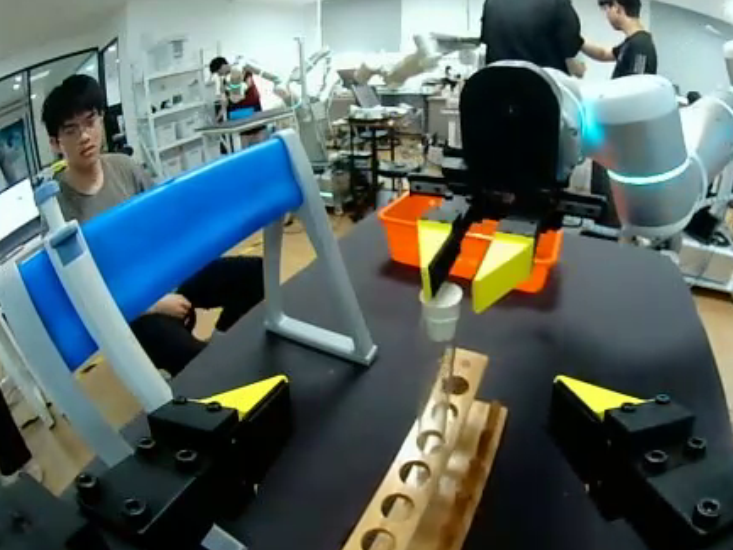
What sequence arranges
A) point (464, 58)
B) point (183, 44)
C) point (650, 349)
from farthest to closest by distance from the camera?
point (183, 44)
point (464, 58)
point (650, 349)

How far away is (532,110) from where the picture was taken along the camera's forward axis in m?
0.185

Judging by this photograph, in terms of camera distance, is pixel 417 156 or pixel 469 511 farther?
pixel 417 156

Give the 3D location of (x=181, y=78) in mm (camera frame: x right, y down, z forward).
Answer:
(-2548, -2489, 3782)

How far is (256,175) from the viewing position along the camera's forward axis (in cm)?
29.4

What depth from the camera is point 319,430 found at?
0.356m

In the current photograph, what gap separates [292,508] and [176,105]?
472.7 cm

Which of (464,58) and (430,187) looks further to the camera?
(464,58)

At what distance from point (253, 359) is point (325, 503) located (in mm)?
222

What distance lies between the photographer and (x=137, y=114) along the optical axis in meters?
3.553

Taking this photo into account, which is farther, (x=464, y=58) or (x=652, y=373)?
(x=464, y=58)

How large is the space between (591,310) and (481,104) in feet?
1.341

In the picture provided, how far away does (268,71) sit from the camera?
2406 millimetres

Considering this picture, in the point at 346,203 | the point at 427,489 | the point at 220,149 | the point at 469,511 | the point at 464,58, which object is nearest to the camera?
the point at 427,489

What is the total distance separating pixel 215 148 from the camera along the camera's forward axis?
4434 millimetres

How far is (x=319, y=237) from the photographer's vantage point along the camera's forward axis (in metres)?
0.360

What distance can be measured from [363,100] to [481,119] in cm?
243.9

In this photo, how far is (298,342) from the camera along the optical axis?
1.559 feet

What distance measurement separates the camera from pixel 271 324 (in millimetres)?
490

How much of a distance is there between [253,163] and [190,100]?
4.870 meters

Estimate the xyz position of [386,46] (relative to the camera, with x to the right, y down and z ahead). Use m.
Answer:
(0.217, -3.659, 4.939)

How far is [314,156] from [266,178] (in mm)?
2790

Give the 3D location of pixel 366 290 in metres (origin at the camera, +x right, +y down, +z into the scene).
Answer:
(0.000, 0.024, 0.565)
